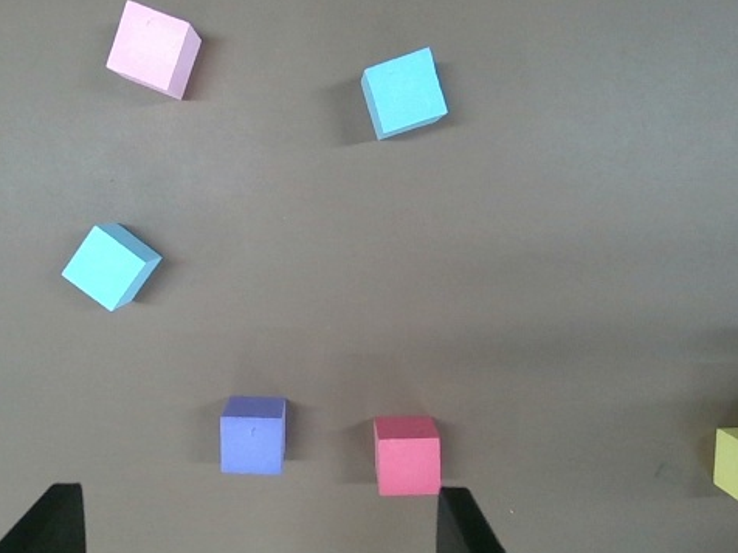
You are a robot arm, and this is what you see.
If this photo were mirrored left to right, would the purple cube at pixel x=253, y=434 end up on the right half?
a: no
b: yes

b

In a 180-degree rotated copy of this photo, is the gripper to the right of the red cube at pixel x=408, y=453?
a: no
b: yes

b

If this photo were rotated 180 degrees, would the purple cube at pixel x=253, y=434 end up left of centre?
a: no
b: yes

a

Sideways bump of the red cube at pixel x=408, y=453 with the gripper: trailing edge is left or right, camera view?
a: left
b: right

a

